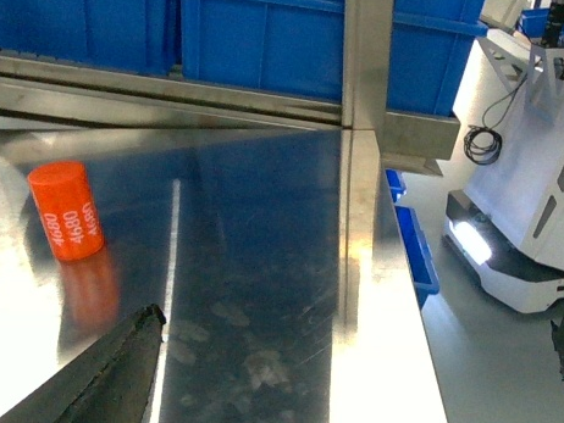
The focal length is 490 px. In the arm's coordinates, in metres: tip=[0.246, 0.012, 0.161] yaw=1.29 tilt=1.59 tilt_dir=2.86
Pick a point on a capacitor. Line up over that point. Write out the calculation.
Capacitor: at (66, 209)
Where the gripper would land: below the image
Gap right in the image ≈ -0.228 m
Gap up in the image ≈ 0.297 m
Image right, in the arm's axes = (cos(yaw), sin(yaw)) = (cos(1.29), sin(1.29)) = (0.277, 0.961)
Image up, in the arm's axes = (-sin(yaw), cos(yaw)) = (-0.961, 0.277)
Move = gap right × image right + gap up × image up = -0.228 × (0.277, 0.961) + 0.297 × (-0.961, 0.277) = (-0.349, -0.137) m
Goal = tip + move = (0.246, 0.012) + (-0.349, -0.137) = (-0.103, -0.125) m
Distance to move = √((-0.349)² + (-0.137)²) = 0.375 m
Lined up already (within 0.02 m)? 0.375 ≥ 0.02, so no
